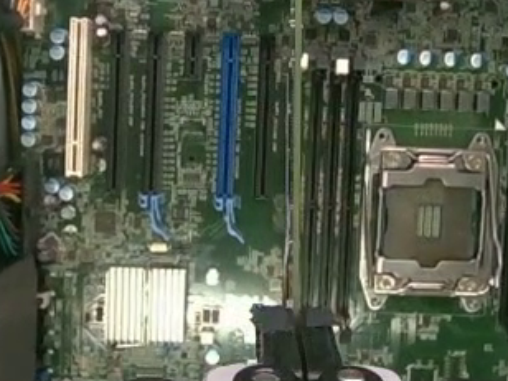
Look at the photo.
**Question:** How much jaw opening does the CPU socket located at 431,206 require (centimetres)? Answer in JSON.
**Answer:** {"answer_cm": 7.8}

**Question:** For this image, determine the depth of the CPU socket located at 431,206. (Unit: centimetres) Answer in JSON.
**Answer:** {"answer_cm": 36.8}

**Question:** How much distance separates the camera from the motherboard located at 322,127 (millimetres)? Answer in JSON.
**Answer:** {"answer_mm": 366}

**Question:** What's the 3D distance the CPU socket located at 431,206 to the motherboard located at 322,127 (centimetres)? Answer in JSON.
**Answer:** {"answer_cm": 7.6}

